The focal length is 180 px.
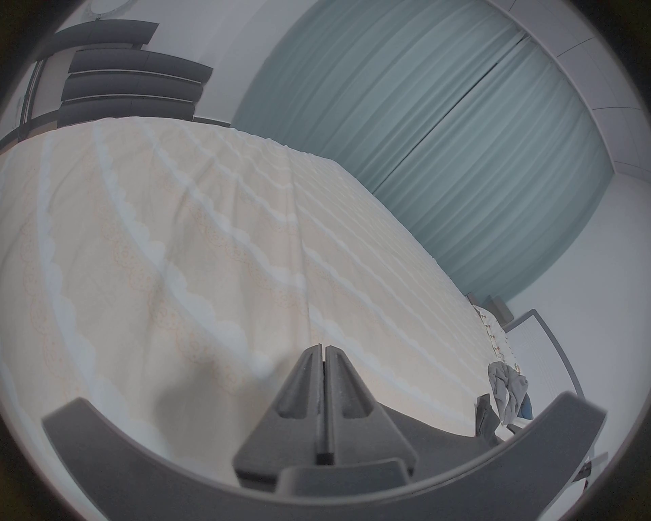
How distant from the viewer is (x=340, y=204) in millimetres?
447

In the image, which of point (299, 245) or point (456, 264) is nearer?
point (299, 245)

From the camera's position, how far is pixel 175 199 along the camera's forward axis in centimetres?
13.5

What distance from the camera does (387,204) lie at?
1.303 m

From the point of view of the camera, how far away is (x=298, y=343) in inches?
5.02

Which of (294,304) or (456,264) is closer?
(294,304)

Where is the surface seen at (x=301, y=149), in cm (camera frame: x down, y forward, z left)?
(-97.8, 138.7, 20.7)

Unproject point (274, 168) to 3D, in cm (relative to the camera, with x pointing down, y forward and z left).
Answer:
(-19.5, 33.7, 10.7)

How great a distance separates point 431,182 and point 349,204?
3.461ft

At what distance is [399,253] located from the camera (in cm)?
50.8

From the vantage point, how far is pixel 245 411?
3.01 inches

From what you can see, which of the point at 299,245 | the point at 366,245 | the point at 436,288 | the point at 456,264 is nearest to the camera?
the point at 299,245

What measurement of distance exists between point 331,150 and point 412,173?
2.193ft

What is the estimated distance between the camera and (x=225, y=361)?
89 mm

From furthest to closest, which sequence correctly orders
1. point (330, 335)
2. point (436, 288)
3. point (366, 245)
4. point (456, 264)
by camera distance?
point (456, 264), point (436, 288), point (366, 245), point (330, 335)

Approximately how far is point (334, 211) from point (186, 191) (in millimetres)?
291

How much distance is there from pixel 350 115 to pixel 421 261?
1.277 m

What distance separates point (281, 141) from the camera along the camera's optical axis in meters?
1.428

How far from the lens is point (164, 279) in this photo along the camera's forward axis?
0.303ft

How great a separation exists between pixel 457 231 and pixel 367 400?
5.210 ft

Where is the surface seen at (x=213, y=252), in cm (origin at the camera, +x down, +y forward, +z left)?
(-0.7, 13.3, 9.4)

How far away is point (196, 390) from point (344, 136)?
1.589 m

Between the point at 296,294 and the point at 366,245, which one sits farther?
the point at 366,245
